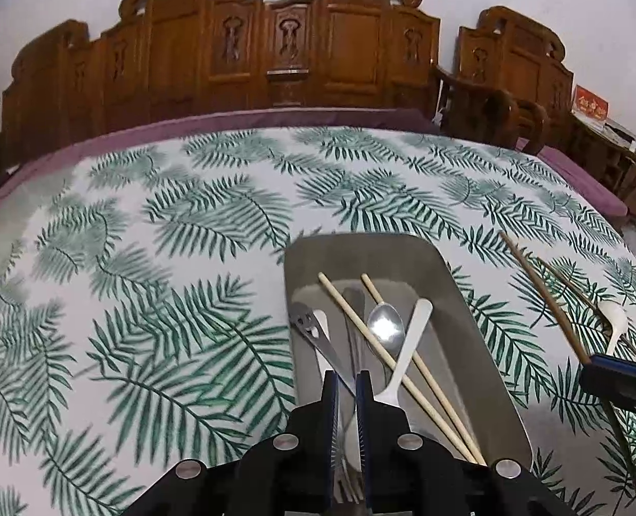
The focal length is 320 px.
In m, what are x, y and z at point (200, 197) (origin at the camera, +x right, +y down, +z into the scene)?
(-0.156, -0.083, 0.395)

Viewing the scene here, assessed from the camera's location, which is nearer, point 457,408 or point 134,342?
point 457,408

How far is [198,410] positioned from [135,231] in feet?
0.812

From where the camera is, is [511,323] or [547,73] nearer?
[511,323]

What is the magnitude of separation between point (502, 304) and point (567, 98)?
164.6 cm

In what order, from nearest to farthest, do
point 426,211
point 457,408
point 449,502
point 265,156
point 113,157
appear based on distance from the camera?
point 449,502 → point 457,408 → point 426,211 → point 265,156 → point 113,157

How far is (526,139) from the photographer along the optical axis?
800 millimetres

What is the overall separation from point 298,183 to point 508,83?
1.335 metres

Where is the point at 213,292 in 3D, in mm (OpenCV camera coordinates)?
(-94, 29, 272)

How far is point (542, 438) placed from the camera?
16.7cm

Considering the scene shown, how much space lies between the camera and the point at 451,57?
1.112 m

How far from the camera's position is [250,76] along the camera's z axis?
1.062 meters

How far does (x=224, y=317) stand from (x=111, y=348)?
4.26 inches

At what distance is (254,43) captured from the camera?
100.3cm

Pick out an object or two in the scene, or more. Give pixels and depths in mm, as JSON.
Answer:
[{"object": "tray", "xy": [483, 363], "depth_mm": 176}, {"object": "white spoon", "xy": [413, 344], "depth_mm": 219}, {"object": "metal spoon", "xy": [385, 324], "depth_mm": 231}]

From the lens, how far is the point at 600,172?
3.240 feet

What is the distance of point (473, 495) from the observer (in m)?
0.053

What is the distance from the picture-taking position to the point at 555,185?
53.9 centimetres
